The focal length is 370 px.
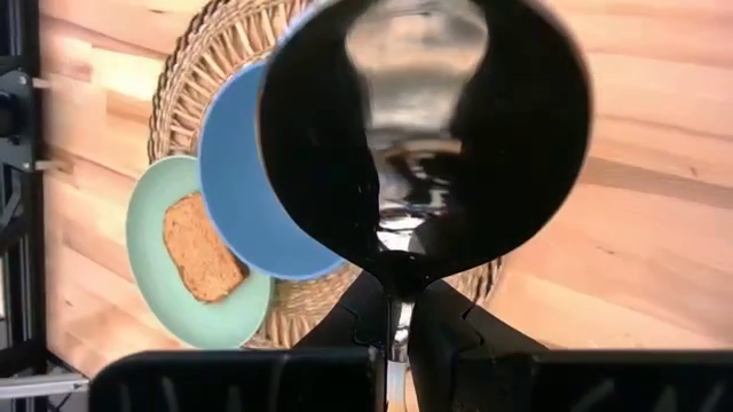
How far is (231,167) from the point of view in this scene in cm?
30.1

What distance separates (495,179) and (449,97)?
0.074 ft

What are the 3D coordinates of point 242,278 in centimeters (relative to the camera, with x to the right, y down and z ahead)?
(-11.8, 6.9, 36.4)

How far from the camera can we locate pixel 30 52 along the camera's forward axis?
465 millimetres

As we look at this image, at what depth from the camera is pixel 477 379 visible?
0.182 ft

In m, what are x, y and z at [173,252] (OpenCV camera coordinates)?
(-0.205, 0.047, 0.399)

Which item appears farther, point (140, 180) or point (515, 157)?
point (140, 180)

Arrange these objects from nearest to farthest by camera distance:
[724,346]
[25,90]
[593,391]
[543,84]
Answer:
[593,391]
[543,84]
[724,346]
[25,90]

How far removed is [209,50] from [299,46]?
0.321m

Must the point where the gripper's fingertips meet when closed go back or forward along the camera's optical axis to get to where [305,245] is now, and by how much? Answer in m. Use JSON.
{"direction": "forward", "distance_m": 0.183}

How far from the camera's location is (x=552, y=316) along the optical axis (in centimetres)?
27.4

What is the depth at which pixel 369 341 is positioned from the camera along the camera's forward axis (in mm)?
61

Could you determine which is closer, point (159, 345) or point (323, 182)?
point (323, 182)

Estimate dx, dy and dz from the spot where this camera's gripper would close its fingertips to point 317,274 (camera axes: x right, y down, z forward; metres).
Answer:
(-0.042, 0.027, 0.148)

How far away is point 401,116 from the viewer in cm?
9.0

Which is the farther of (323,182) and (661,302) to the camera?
(661,302)

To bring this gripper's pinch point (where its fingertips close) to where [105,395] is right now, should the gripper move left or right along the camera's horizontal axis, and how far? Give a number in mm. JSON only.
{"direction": "left", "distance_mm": 36}

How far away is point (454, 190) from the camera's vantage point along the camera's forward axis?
91 millimetres

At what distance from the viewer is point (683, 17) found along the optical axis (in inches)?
8.62

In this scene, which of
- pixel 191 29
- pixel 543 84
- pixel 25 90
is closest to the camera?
pixel 543 84

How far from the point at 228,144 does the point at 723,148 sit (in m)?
0.332

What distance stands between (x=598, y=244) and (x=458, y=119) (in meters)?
0.222

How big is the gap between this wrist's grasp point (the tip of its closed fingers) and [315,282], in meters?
0.253

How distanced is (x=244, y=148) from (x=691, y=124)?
30.9cm

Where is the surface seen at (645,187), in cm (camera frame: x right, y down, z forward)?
(18.4, -1.4, 23.9)

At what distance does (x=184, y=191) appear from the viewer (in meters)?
0.384

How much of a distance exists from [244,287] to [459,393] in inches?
13.30
